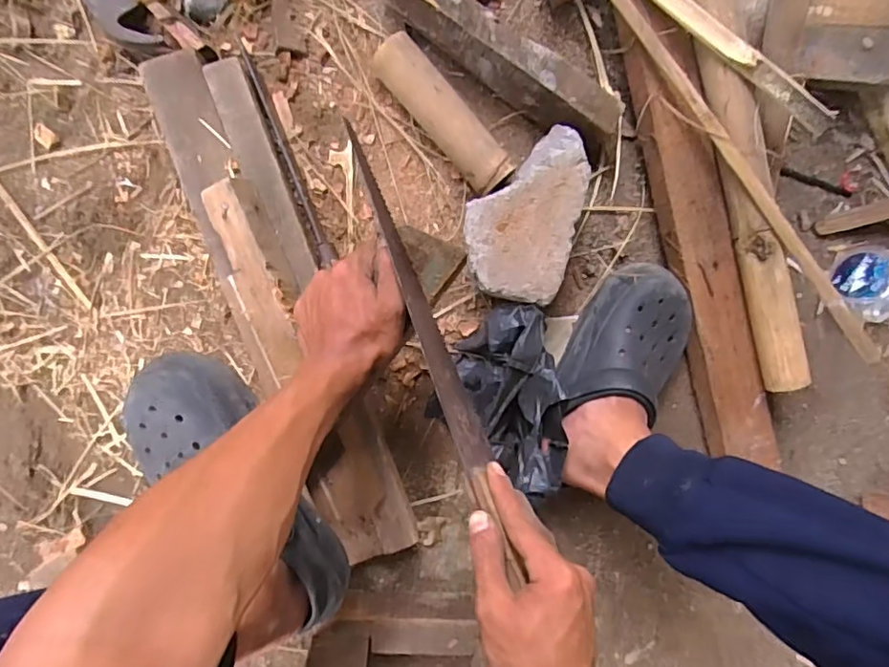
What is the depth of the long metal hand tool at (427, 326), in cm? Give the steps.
Edge pixels: (349, 124), (517, 586)
True span parallel to the image plane ~ 37.1 cm
Span in the image = sqrt((517 - 349)**2 + (586 - 124)**2) = 492 px
Focal length ~ 570 px
Depth = focal length * true span / span in the image = 570 * 37.1 / 492 = 43.0 cm
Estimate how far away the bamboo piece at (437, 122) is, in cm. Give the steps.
Edge pixels: (381, 43), (500, 182)
True span parallel to the image plane ~ 19.4 cm
Span in the image = sqrt((500 - 381)**2 + (182 - 43)**2) = 183 px
Depth = focal length * true span / span in the image = 570 * 19.4 / 183 = 60.4 cm
